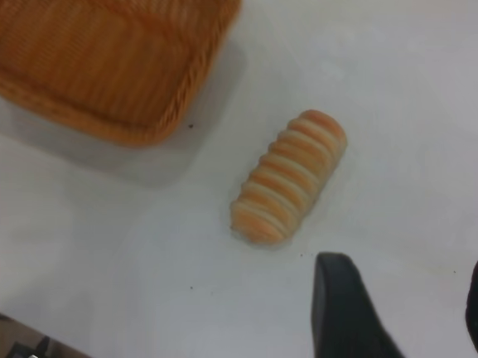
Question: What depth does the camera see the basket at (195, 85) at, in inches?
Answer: 17.9 in

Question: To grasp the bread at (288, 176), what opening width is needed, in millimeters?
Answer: 63 mm

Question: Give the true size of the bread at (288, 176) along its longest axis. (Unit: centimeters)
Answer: 14.3 cm

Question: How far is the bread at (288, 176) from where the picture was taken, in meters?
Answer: 0.451 m

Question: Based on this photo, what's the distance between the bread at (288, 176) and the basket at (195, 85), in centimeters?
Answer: 11.7 cm

